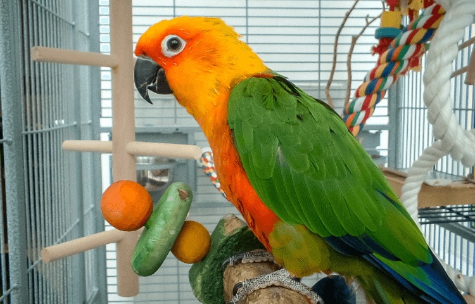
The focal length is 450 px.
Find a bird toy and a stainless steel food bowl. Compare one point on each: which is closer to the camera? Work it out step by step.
Bird toy: pixel (156, 223), depth: about 29.5 cm
Stainless steel food bowl: pixel (154, 173), depth: about 70.6 cm
Depths: 29.5 < 70.6
Closer to the camera: bird toy
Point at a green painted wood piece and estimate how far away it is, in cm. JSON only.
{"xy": [161, 230], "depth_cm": 29.2}
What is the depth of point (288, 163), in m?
0.29
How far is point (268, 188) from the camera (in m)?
0.29
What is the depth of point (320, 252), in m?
0.29
